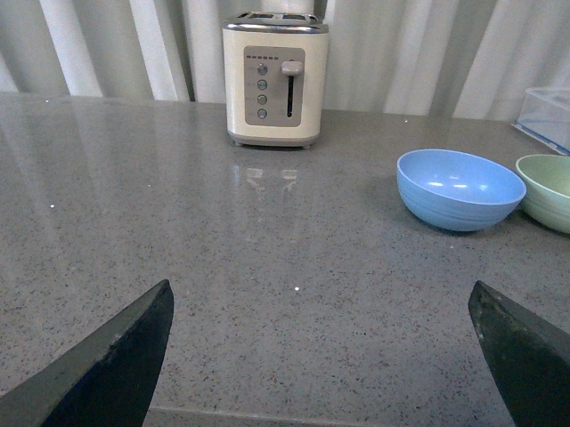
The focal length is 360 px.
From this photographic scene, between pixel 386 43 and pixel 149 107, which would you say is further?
pixel 149 107

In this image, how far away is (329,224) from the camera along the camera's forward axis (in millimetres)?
400

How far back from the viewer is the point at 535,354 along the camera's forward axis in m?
0.08

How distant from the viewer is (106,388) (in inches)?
2.71

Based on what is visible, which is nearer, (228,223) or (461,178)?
(228,223)

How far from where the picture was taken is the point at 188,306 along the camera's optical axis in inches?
11.33

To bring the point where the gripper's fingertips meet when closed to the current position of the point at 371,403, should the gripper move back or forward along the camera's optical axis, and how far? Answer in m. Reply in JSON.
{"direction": "forward", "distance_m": 0.122}

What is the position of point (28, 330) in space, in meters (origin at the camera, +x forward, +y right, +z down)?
(0.261, -0.191, 0.083)

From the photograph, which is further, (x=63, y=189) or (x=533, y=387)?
(x=63, y=189)

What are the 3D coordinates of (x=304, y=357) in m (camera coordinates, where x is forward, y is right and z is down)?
(0.251, 0.014, 0.098)

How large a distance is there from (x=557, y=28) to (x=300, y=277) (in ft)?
2.46

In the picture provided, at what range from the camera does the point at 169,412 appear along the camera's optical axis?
21.5 centimetres

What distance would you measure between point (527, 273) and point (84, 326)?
1.290 feet

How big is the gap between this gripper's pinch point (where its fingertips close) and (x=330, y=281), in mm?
222

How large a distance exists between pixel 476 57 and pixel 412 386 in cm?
70.9

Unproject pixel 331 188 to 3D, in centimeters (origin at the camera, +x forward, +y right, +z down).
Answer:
(47.5, 6.3, -4.1)

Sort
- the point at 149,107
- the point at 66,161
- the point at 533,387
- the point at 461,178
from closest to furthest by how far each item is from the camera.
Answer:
the point at 533,387
the point at 461,178
the point at 66,161
the point at 149,107

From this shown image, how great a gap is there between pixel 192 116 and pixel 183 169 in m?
0.26

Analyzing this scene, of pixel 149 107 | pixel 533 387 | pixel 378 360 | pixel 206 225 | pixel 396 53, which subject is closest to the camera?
pixel 533 387

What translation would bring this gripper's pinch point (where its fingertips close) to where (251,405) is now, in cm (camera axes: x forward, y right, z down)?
(11.9, -2.9, 9.5)

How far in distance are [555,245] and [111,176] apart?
0.55 meters

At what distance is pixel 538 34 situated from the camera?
0.69 m

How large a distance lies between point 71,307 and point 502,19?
32.43 inches

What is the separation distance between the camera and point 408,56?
0.71m

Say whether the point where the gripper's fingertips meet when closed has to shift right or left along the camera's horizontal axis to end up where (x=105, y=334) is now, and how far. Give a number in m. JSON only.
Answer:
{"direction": "left", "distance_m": 0.047}

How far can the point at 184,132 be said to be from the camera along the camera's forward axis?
647 mm

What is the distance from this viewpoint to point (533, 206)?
39.6cm
